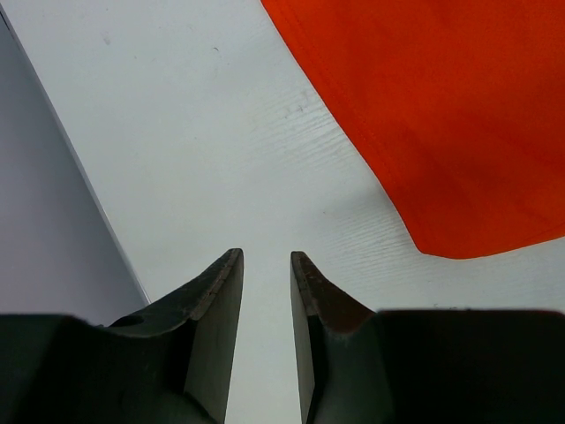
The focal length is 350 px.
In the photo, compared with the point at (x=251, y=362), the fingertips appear higher.
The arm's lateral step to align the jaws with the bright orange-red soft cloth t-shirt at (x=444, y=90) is 4.2 inches right.
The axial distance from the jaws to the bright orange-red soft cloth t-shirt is 4.5 inches.
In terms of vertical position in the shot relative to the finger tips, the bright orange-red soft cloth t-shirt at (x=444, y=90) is further up.
